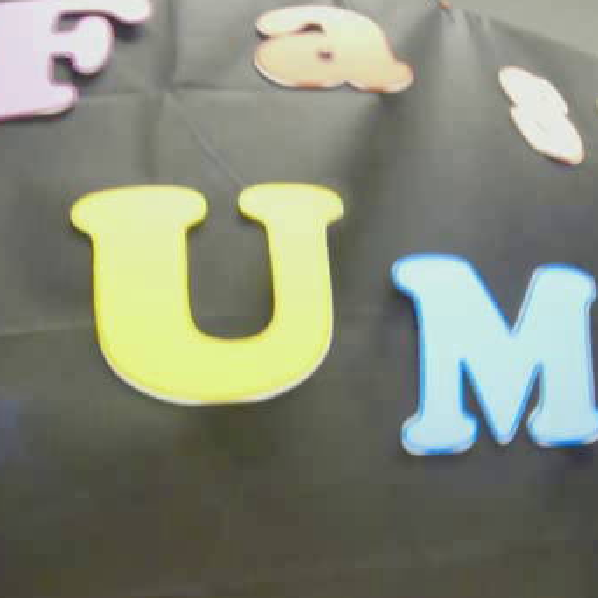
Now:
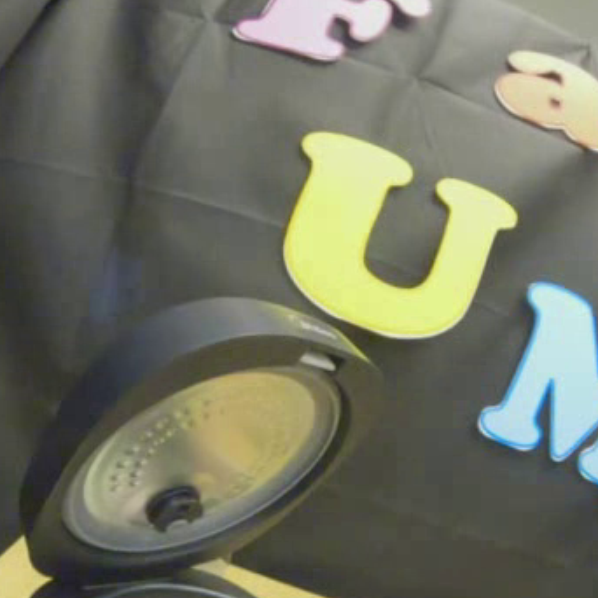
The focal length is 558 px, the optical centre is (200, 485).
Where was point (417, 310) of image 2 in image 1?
[279, 354]
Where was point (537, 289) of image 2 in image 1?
[401, 268]
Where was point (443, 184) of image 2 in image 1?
[245, 198]
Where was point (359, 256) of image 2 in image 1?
[188, 322]
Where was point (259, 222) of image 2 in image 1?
[64, 331]
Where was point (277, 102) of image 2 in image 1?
[25, 181]
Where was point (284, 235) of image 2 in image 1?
[96, 334]
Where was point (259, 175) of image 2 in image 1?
[41, 276]
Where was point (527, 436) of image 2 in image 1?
[462, 432]
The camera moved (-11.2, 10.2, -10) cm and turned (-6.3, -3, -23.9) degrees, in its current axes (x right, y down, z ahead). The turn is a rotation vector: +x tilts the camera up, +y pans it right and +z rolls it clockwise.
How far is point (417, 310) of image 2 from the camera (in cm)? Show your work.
Same point in image 1: (279, 354)
Lens distortion: too large to triangulate
Depth: about 77.8 cm
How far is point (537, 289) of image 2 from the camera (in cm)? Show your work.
Same point in image 1: (401, 268)
Lens distortion: too large to triangulate
Depth: about 74.9 cm
